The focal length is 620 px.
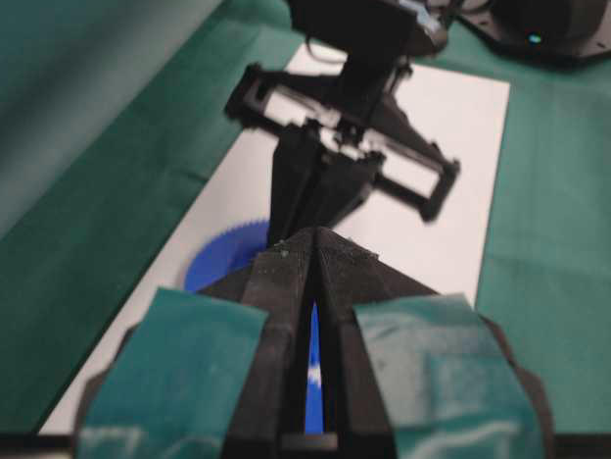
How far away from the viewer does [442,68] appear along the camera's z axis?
56.4 cm

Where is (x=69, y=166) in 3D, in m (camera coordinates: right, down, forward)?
(-0.170, -0.045, 0.443)

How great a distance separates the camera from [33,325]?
347mm

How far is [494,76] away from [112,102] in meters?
0.33

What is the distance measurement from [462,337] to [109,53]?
45.1cm

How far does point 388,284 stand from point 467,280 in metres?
0.30

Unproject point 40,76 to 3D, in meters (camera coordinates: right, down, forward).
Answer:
(-0.176, -0.102, 0.408)

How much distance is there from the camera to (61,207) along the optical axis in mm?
414

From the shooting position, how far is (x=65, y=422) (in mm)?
307

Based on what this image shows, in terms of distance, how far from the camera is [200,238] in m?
0.40

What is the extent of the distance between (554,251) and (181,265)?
0.24 meters

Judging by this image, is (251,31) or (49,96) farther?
(251,31)

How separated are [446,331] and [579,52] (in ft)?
1.89

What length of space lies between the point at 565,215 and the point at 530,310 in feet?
0.31

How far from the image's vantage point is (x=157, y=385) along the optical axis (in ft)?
0.23

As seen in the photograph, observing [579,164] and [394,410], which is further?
[579,164]

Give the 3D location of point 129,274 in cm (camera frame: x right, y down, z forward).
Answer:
(-10.7, 2.7, 37.6)

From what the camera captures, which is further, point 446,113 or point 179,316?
point 446,113

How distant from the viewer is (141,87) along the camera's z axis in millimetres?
515

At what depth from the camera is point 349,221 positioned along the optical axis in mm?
417

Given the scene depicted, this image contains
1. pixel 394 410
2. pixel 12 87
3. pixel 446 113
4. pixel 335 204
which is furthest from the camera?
pixel 446 113

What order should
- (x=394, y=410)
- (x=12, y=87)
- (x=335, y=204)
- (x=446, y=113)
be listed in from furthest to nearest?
(x=446, y=113), (x=12, y=87), (x=335, y=204), (x=394, y=410)

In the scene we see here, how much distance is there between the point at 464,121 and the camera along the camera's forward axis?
1.657 ft
